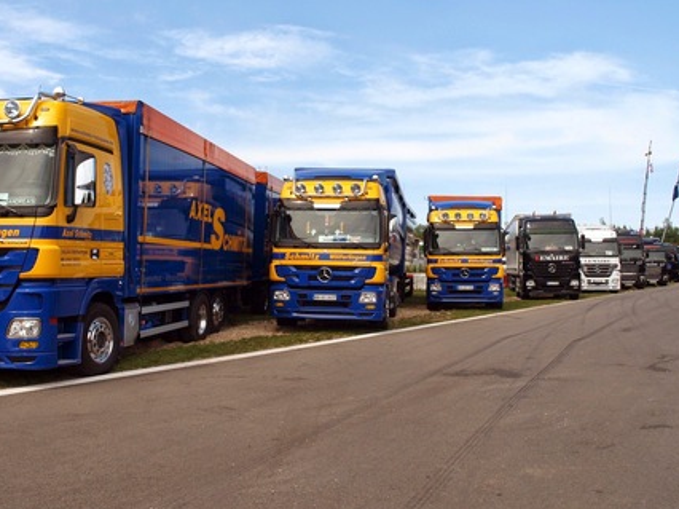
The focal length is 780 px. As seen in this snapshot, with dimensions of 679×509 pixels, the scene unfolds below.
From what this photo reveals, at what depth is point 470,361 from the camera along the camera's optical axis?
11.5 m

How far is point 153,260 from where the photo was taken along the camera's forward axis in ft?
38.0

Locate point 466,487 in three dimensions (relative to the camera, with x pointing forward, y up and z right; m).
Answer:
(5.35, -1.55, 0.84)

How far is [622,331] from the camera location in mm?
16310

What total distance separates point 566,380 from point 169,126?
6.86 meters

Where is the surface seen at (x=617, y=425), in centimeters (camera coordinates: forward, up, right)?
(726, -154, 251)

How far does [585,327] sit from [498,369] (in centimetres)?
705

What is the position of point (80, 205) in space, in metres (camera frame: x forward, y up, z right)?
(9.15, 0.58, -3.06)

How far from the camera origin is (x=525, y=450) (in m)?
6.31

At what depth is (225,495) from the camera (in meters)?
5.11

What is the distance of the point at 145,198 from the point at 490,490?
735 cm

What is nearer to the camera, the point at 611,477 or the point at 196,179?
the point at 611,477

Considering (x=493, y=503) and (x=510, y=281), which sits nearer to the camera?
(x=493, y=503)

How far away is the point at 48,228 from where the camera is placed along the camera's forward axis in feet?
28.4

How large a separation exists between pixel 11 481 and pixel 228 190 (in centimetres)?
1110

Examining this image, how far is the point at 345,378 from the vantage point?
988 centimetres

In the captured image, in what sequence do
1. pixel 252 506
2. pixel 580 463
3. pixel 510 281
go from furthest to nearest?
pixel 510 281 > pixel 580 463 > pixel 252 506

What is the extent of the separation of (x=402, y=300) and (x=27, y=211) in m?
19.5

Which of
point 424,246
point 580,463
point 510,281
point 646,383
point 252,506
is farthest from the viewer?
point 510,281

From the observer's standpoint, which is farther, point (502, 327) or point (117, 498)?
point (502, 327)

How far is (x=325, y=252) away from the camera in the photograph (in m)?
15.5

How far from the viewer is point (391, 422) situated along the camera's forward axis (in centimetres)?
734

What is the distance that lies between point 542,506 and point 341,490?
1271mm
